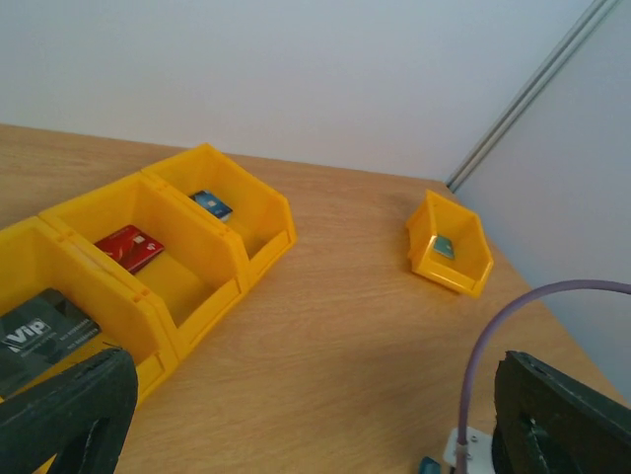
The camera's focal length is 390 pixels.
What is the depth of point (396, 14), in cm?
59.6
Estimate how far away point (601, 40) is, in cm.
73.3
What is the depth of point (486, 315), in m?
0.66
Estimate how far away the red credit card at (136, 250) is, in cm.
44.9
